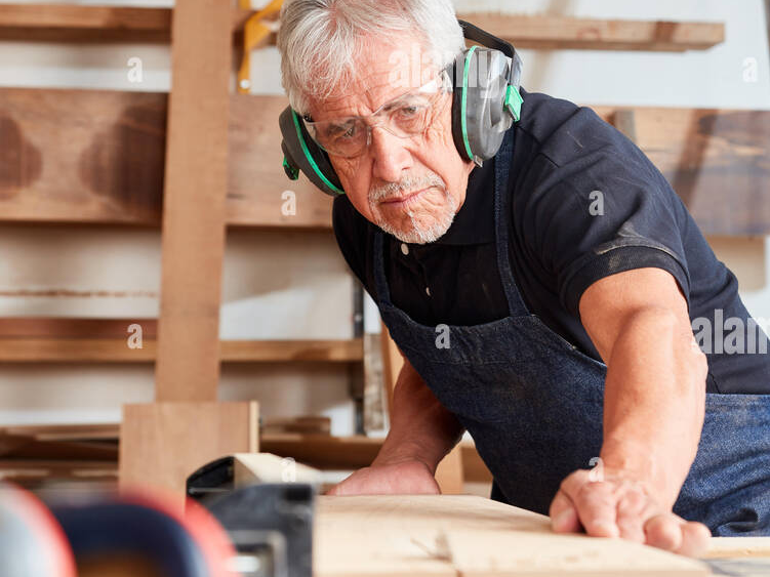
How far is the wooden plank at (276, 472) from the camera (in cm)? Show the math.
Endpoints: (233, 472), (331, 475)
True size: about 11.8 cm
Apparent size = sqrt((331 - 233)^2 + (475 - 472)^2) = 98 px
Focal length: about 1180 px
Distance from the camera = focal length * true size / apparent size = 1180 * 11.8 / 98 = 142.1 cm
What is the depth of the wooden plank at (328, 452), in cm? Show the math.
Endpoints: (260, 449), (379, 451)
True size: about 28.8 cm
Apparent size = sqrt((379 - 260)^2 + (451 - 449)^2) = 119 px
Distance from the camera = focal length * true size / apparent size = 1180 * 28.8 / 119 = 285.6 cm
